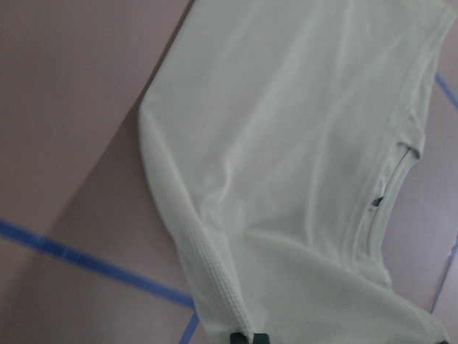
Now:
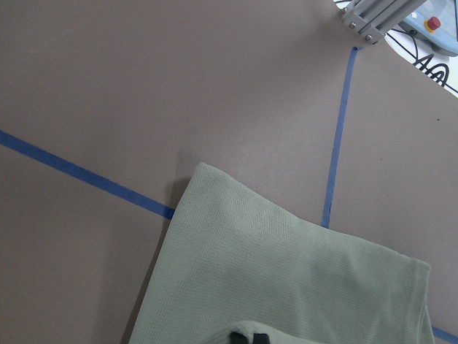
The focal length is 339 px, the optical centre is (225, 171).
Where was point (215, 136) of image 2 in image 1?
out of view
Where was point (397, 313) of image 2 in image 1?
[417, 40]
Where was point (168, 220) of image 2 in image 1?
out of view
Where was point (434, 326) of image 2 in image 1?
[440, 66]
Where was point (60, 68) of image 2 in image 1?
out of view
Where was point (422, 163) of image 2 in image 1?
out of view
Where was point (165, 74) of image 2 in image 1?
out of view
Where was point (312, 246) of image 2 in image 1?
out of view
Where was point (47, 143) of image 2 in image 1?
out of view
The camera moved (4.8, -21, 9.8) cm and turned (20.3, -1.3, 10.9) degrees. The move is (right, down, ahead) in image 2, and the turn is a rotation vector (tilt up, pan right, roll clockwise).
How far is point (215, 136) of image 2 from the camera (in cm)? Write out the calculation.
Same point in image 1: out of view, so can't triangulate
Estimated depth ≈ 35.0 cm
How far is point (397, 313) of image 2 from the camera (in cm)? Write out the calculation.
Same point in image 1: (417, 40)
Lens distortion: small
With the camera's turn undone = (417, 40) rotated by (-20.3, 1.3, -10.9) degrees = (395, 133)
Parallax in y = 133 - 313 = -180 px
Pixels from centre = 133 - 171 = -38 px
Depth = (focal length * move down - pixels from centre * move ahead) / parallax = (339 * (-21) - (-38) * 9.8) / (-180) = (-7119 - (-372.4)) / (-180) = -6746.6 / (-180) = 37.5 cm
